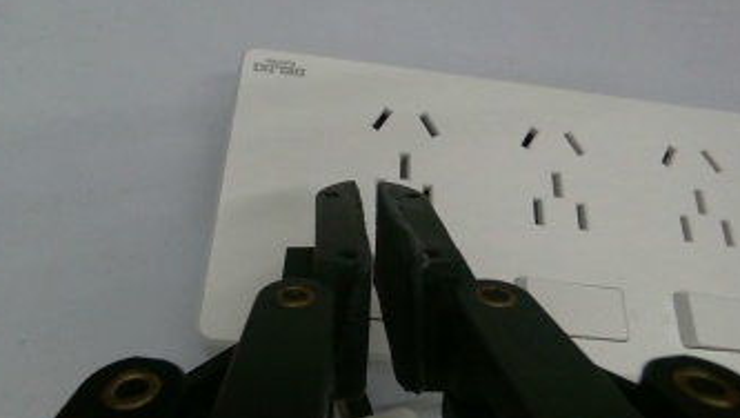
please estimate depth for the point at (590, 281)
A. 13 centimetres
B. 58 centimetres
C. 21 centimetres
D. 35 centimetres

A

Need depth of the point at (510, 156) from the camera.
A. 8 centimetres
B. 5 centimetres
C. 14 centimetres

C

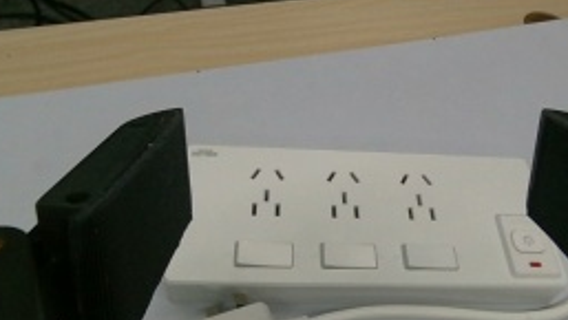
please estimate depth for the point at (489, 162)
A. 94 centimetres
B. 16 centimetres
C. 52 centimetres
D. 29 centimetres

D

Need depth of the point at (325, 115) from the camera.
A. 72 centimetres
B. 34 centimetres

B

